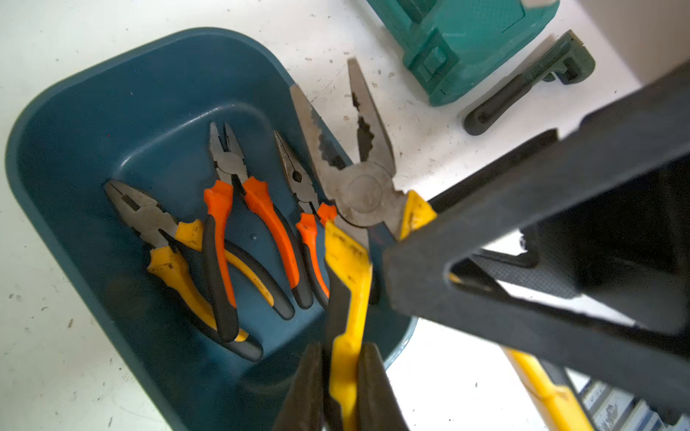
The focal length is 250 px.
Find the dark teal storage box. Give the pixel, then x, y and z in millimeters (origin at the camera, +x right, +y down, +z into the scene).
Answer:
[68, 106], at (-175, -65, 154)

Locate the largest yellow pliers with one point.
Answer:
(366, 192)

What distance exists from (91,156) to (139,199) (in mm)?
48

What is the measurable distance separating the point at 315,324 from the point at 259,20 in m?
0.280

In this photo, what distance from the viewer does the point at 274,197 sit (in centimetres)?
22.0

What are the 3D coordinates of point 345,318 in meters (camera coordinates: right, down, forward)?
(0.000, 0.030, 0.077)

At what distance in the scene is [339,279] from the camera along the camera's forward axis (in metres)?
0.080

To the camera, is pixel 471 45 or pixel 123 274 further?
pixel 471 45

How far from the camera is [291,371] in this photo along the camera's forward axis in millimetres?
193

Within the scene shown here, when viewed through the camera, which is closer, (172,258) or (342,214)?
(342,214)

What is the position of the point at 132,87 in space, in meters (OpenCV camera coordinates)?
(-0.143, -0.081, 0.164)

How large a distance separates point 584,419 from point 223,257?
193mm

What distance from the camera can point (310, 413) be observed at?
0.062 m

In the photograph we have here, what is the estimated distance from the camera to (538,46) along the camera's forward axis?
0.338 meters

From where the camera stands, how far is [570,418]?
7.5 centimetres

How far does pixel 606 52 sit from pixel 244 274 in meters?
0.565

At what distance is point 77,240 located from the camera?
13.9 centimetres

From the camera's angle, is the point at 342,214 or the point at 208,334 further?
the point at 208,334

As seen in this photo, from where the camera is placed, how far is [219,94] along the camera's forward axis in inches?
8.26
